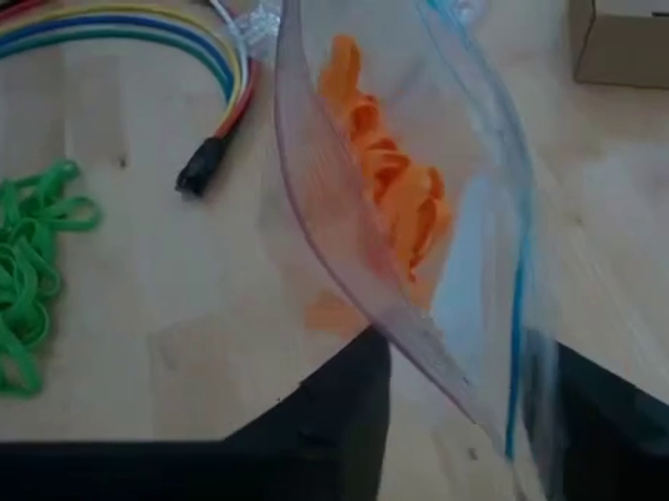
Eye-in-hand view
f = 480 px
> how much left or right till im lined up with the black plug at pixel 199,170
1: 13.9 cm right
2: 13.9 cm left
2
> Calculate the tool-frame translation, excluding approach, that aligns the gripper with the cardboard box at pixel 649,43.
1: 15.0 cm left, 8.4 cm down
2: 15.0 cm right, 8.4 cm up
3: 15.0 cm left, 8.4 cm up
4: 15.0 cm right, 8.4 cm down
2
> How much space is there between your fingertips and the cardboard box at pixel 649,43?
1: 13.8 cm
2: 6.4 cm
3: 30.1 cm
3
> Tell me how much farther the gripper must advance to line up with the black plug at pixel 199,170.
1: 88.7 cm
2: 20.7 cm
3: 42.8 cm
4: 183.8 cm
2
